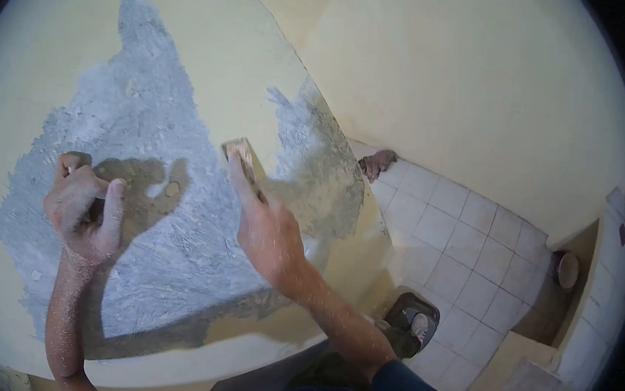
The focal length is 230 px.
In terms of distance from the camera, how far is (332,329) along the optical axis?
27.5cm

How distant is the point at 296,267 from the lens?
25.7cm

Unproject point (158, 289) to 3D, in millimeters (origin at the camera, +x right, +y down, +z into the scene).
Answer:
(-234, 142, 267)

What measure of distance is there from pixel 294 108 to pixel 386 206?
1.927 m

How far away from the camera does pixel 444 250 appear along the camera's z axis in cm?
174.6

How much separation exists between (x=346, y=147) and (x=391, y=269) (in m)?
1.609

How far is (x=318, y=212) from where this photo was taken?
515 millimetres

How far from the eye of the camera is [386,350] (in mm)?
291

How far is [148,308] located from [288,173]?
1.088 feet

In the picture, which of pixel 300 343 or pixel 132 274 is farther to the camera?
pixel 300 343

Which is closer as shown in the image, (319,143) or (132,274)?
(132,274)

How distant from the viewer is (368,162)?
7.450 ft

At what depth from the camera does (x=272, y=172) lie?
0.353m

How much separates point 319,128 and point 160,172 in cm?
27.0

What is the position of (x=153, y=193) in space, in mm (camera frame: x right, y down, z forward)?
(-182, -4, 216)

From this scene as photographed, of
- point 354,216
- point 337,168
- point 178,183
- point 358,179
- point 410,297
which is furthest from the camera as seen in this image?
point 410,297

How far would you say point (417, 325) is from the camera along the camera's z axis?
3.648ft

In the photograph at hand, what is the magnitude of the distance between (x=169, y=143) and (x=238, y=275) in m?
0.282

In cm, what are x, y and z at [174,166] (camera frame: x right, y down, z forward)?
(-15.7, -3.5, 22.4)

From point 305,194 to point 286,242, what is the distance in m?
0.197

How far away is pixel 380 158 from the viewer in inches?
84.53

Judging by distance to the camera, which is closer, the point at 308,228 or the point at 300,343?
the point at 308,228

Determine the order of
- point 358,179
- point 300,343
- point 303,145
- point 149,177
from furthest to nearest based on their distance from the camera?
point 300,343 > point 358,179 > point 303,145 > point 149,177
